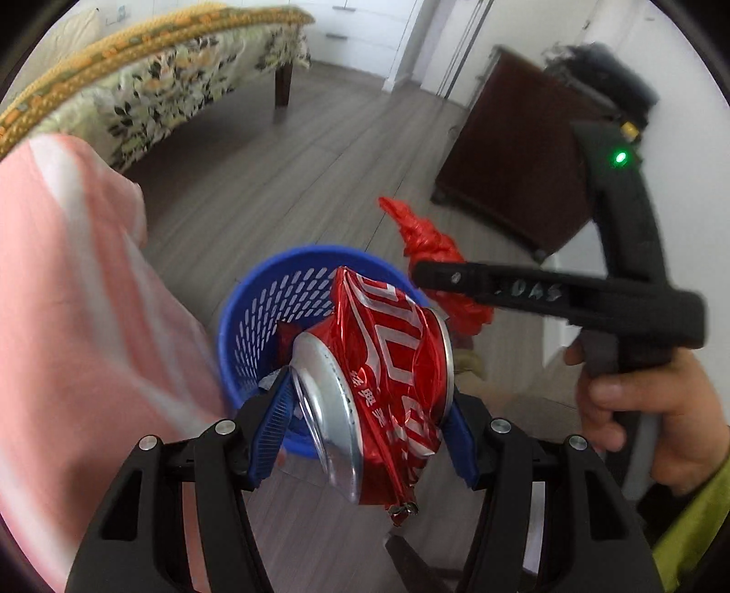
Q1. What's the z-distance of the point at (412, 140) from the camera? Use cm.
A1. about 104.5 centimeters

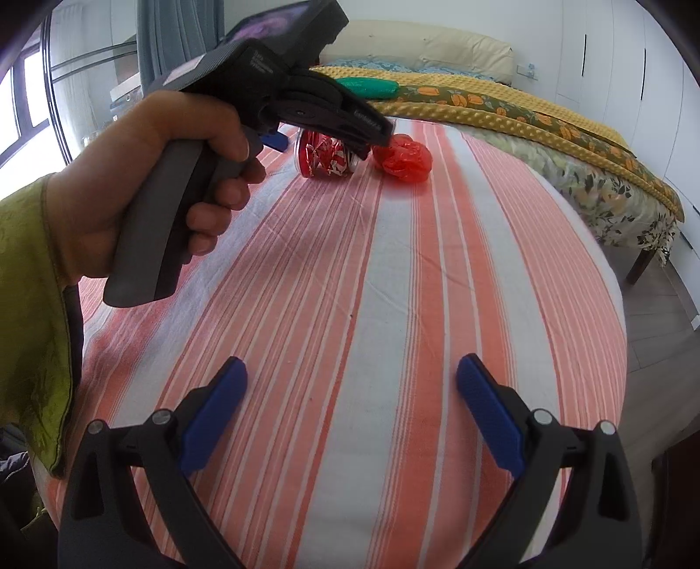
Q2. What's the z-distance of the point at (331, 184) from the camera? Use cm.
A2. about 23.0 centimeters

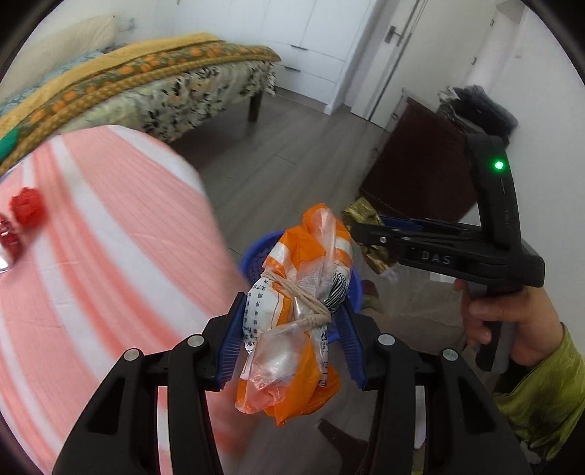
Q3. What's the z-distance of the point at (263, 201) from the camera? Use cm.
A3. about 88.7 centimeters

